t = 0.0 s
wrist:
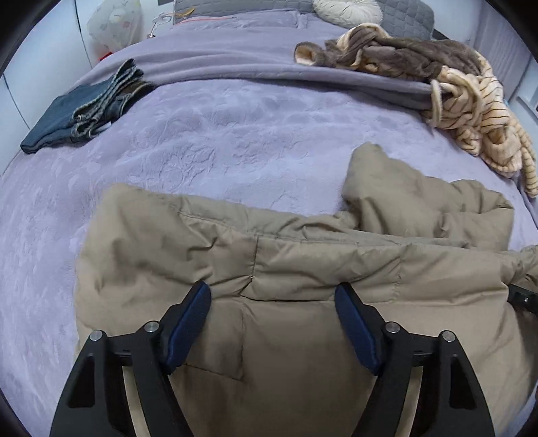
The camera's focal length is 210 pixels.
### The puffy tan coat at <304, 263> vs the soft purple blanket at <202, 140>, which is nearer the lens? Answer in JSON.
{"answer": "puffy tan coat"}

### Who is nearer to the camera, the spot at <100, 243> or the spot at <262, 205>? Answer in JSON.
{"answer": "spot at <100, 243>"}

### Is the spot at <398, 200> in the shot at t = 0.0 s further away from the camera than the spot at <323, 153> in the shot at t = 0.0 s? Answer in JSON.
{"answer": false}

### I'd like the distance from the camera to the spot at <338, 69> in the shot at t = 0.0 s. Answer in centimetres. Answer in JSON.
{"answer_cm": 28.5}

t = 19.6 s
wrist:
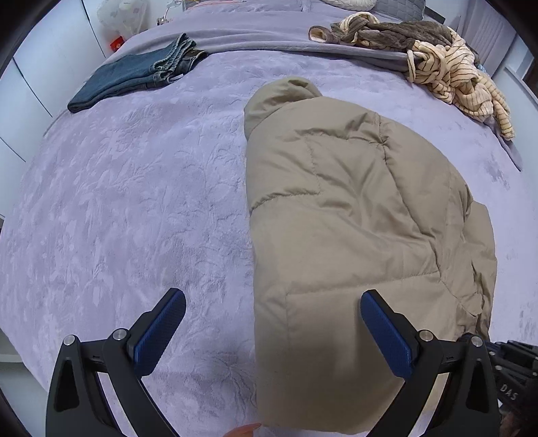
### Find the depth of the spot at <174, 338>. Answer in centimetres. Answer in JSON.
{"answer_cm": 18.4}

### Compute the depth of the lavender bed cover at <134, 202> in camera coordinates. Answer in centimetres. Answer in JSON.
{"answer_cm": 24.3}

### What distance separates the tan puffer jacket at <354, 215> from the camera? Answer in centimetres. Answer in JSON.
{"answer_cm": 13.4}

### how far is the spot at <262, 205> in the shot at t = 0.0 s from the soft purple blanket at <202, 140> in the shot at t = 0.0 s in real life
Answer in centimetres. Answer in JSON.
{"answer_cm": 11.4}

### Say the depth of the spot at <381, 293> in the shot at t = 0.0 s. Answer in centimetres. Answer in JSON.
{"answer_cm": 10.7}

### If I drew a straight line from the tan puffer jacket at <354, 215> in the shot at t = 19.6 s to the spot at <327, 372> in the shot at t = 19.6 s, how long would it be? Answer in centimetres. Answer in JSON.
{"answer_cm": 10.5}

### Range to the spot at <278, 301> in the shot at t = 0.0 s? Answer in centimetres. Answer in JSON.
{"answer_cm": 11.3}

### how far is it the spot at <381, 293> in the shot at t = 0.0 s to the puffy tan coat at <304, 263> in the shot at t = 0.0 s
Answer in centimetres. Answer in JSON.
{"answer_cm": 5.4}

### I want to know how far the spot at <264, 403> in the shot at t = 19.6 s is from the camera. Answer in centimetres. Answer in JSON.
{"answer_cm": 11.0}

